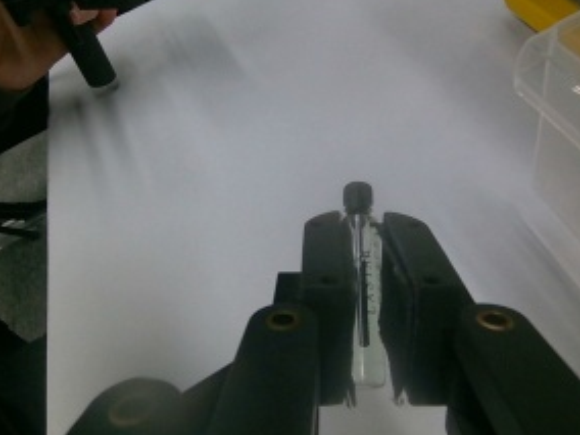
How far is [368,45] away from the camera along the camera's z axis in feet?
1.025

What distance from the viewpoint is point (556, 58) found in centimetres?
12.2

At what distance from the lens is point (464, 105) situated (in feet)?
0.838

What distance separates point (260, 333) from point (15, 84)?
36.9 centimetres

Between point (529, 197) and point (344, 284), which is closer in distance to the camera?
point (344, 284)

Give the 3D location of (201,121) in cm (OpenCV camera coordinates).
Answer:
(-6.3, -6.9, 32.4)

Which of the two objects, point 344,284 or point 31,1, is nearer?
point 344,284

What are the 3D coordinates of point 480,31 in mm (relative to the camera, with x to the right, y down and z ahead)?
(126, -123, 285)

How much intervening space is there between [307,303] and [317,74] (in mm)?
265

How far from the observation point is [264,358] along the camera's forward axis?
0.192 ft

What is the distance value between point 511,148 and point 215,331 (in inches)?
7.19

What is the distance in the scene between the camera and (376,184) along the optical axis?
0.245 m

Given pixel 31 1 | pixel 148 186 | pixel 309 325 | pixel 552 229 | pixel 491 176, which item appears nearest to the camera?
pixel 309 325

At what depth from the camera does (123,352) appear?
240 millimetres

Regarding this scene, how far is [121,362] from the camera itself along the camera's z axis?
23.7 cm

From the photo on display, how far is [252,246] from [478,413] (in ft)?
0.646

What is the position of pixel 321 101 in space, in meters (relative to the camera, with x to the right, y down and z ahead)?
(0.022, -0.078, 0.296)

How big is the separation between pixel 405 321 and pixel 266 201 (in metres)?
0.194

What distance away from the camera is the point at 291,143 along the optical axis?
283 millimetres

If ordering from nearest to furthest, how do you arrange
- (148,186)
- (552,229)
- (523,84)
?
(523,84) < (552,229) < (148,186)

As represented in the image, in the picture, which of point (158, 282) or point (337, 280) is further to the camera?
point (158, 282)

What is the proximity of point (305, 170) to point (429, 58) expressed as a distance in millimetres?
114

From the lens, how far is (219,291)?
0.789 ft
